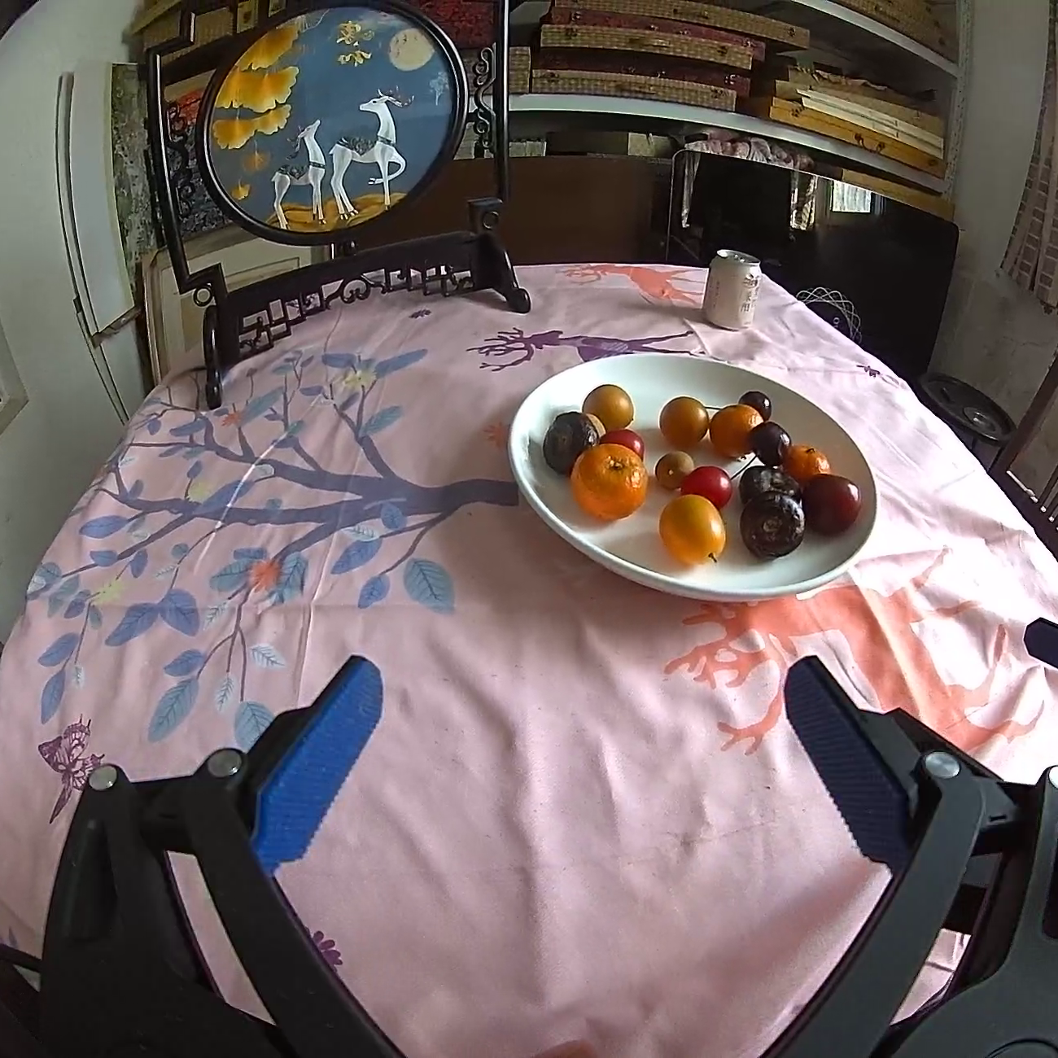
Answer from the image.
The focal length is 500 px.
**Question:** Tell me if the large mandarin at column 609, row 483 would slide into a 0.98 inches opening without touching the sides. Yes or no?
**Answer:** no

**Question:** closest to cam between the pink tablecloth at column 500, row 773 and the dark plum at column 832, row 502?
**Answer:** the pink tablecloth

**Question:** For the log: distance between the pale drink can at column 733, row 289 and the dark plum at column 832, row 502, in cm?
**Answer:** roughly 35.1 centimeters

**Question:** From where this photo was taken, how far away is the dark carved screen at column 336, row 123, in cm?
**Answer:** roughly 35.7 centimeters

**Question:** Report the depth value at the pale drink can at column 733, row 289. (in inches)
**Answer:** roughly 20.6 inches

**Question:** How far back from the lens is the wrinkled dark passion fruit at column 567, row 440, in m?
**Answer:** roughly 0.315 meters

